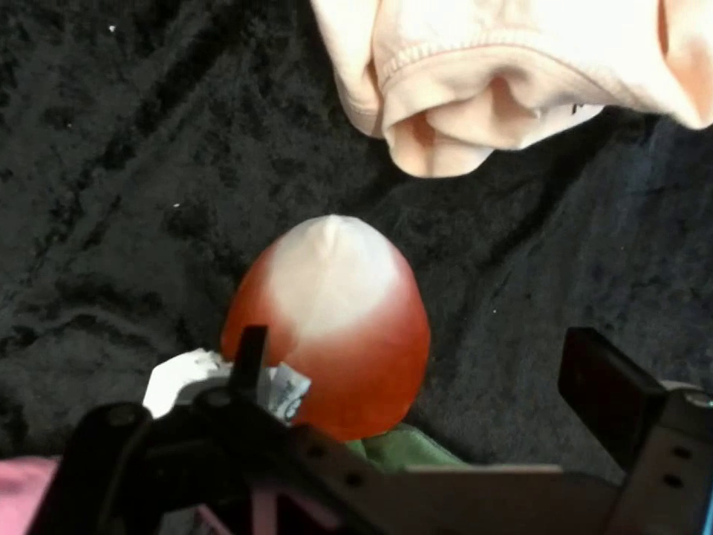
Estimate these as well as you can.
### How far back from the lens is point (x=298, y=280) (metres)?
0.174 m.

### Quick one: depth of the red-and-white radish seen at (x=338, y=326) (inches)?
6.7 in.

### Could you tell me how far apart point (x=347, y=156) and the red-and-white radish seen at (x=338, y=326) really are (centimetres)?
9.1 cm.

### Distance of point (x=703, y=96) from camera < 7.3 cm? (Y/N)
N.

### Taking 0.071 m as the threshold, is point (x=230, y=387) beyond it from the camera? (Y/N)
Y.

